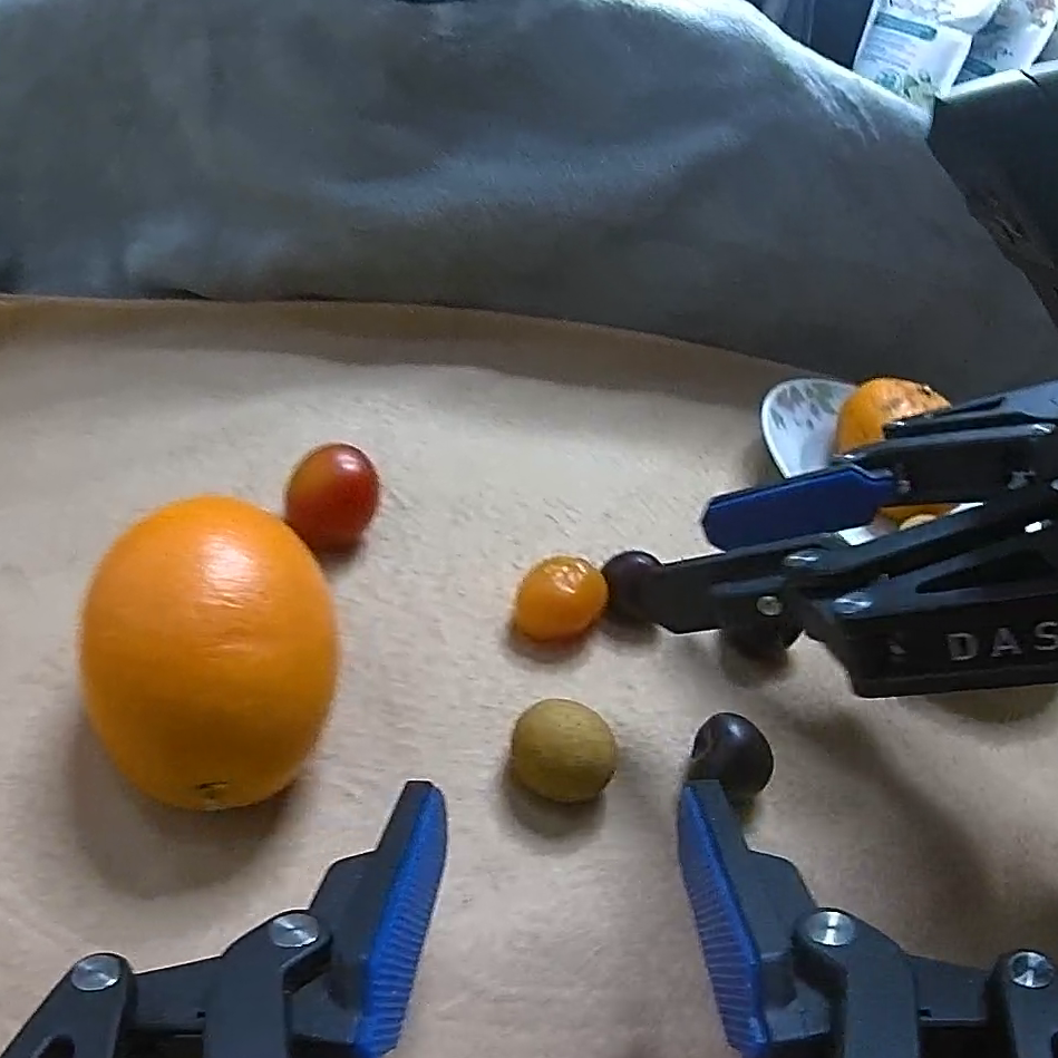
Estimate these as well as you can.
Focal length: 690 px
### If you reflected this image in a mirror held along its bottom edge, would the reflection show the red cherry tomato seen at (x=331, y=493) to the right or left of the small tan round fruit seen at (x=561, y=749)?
Left.

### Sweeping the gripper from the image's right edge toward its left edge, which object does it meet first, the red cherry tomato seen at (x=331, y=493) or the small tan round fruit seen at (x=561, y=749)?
The small tan round fruit.

